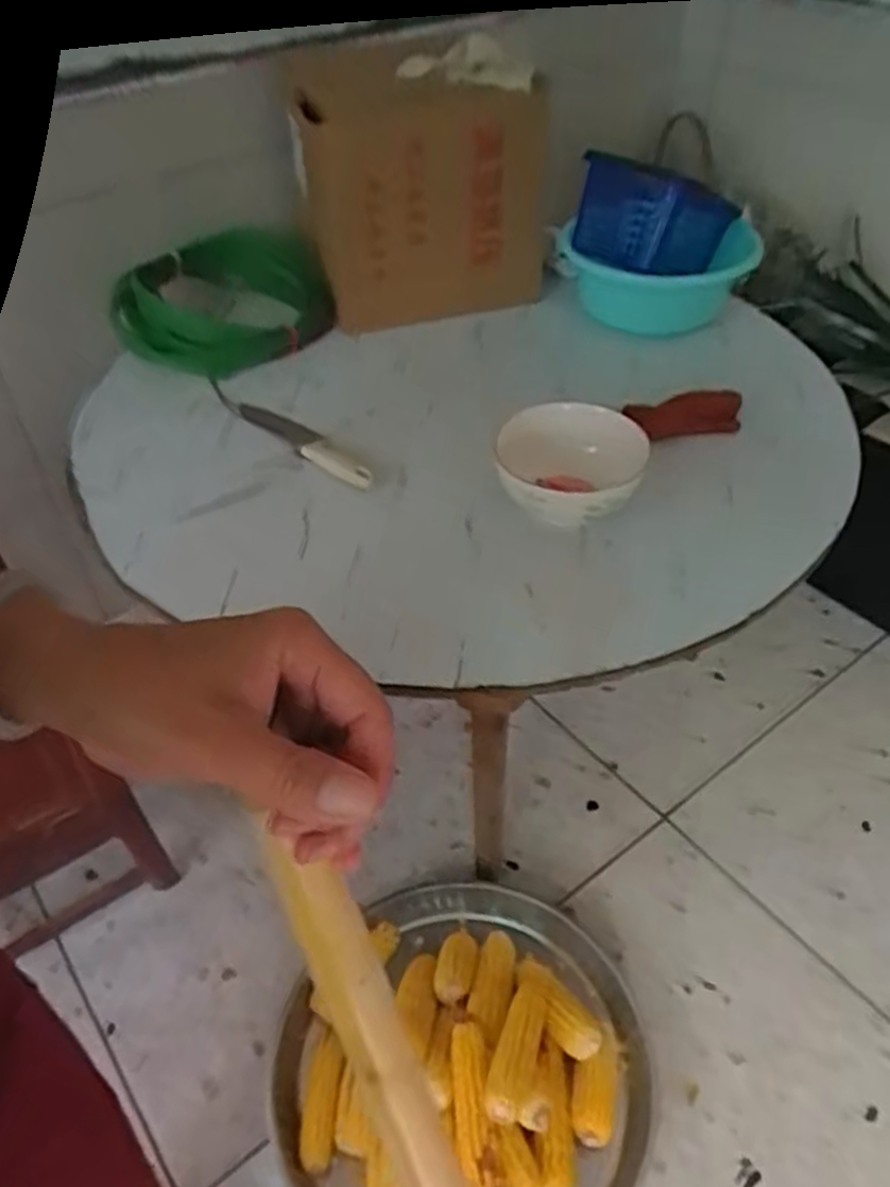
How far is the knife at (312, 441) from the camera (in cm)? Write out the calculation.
Edges: (239, 403), (372, 483)
True span parallel to the image plane ≈ 21.4 cm
Span in the image = √((372 − 239)² + (483 − 403)²) = 155 px
Focal length ≈ 850 px
Depth = focal length × true span ÷ span in the image = 850 × 21.4 ÷ 155 = 117.4 cm
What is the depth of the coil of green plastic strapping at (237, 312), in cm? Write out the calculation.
Edges: (120, 341), (321, 266)
True span parallel to the image plane ≈ 35.3 cm
Span in the image = √((321 − 120)² + (341 − 266)²) = 215 px
Depth = focal length × true span ÷ span in the image = 850 × 35.3 ÷ 215 = 139.6 cm
